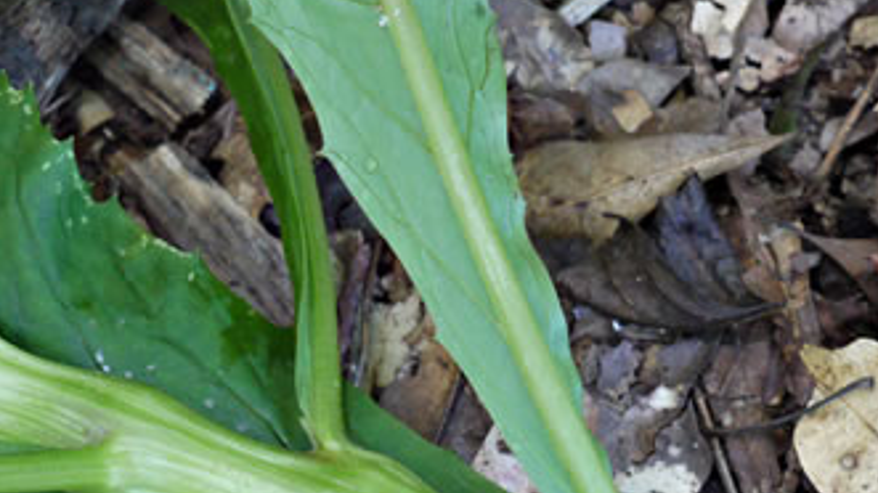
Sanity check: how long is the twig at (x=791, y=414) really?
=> 2.8 cm end to end.
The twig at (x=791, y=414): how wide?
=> I'd say 0.2 cm.
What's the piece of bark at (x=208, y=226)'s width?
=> Looks like 1.2 cm.
